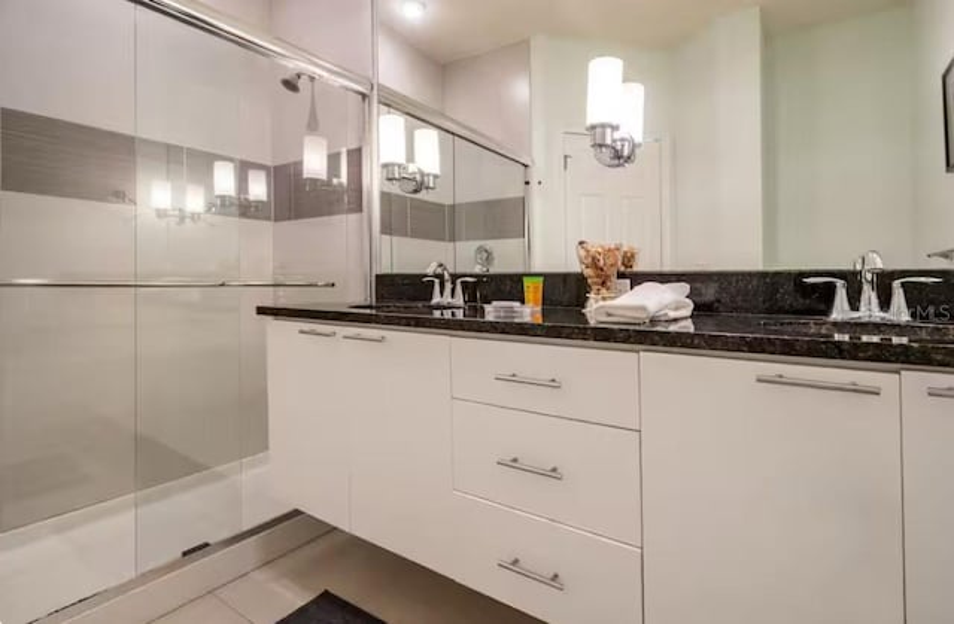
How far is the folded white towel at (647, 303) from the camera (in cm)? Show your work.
Endpoints: (586, 312), (692, 301)
Real size: about 23.2 cm
Size in pixels = sqrt((692 - 586)^2 + (312 - 301)^2) = 107 px
Focal length: about 490 px
Distance = focal length * real size / size in pixels = 490 * 23.2 / 107 = 106.2 cm
